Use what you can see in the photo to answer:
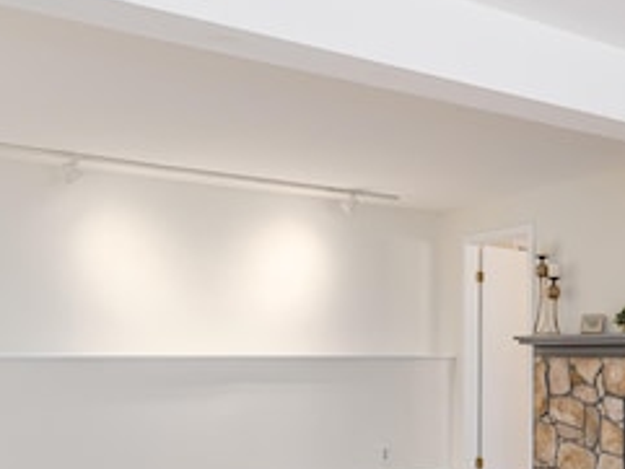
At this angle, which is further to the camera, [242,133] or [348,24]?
[242,133]

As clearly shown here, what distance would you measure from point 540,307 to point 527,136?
1727 millimetres

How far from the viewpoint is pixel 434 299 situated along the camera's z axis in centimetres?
700

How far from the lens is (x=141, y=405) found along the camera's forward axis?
5.84 m

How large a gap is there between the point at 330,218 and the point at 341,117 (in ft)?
7.49

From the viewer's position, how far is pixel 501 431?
266 inches

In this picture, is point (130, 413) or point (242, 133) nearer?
point (242, 133)

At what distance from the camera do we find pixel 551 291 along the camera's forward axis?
5692 mm

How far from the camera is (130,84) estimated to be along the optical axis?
13.4 ft

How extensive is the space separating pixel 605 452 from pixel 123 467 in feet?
10.3

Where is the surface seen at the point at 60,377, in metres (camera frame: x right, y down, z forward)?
(-1.53, 0.92, 5.66)

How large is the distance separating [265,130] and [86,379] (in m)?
2.13

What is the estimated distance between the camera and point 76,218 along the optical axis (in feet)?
19.1

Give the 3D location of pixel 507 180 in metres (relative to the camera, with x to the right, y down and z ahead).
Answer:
(1.33, -0.37, 5.74)

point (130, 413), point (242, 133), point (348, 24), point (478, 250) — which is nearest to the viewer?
point (348, 24)

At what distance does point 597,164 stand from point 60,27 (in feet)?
10.5

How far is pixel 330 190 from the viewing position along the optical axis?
635 centimetres

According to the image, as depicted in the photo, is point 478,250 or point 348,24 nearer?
point 348,24

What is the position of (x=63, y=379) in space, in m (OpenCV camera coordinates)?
(-1.52, 0.94, 5.67)

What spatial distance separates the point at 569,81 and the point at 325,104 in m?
1.33

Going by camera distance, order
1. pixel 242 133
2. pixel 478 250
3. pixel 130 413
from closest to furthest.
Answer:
pixel 242 133 → pixel 130 413 → pixel 478 250

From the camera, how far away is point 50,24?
11.3ft

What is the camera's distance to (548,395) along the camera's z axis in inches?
221
